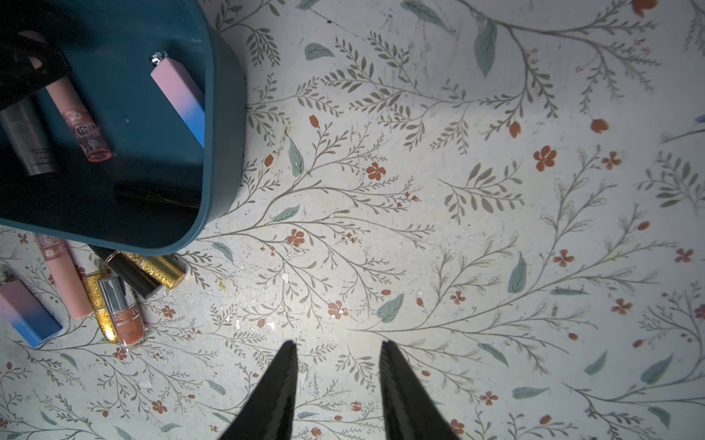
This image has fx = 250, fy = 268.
> How far would the fingers have to move in a straight line to touch the slim gold tube @ 91,278 in centimetres? A rough figure will do.
29
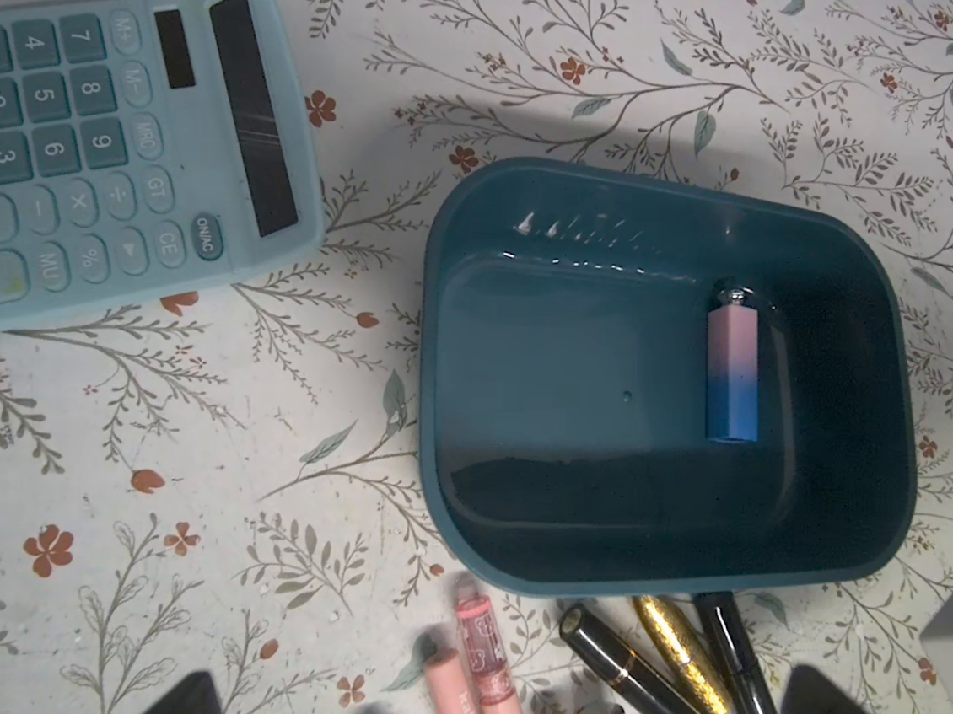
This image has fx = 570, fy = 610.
> How far would the fingers have to move in a straight line to touch the pink-to-blue lipstick @ 735,331 in centimetres? A rough figure will do.
26
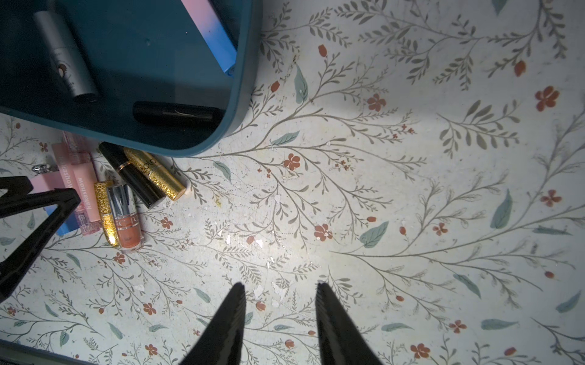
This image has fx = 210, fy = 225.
> How far would the fingers have to move in a straight line to touch the slim gold tube @ 104,209 in centimetres? A rough figure will do.
24
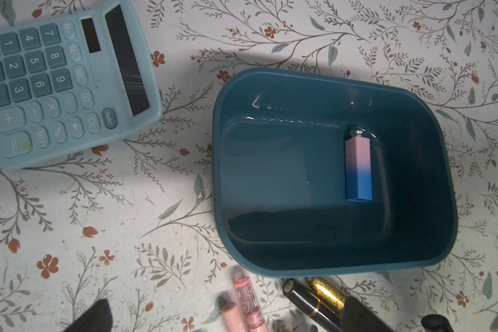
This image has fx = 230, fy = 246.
> How far would the fingers have to move in a straight line to touch the pink-to-blue lipstick @ 357,145 in centimetres? A rough figure will do.
24
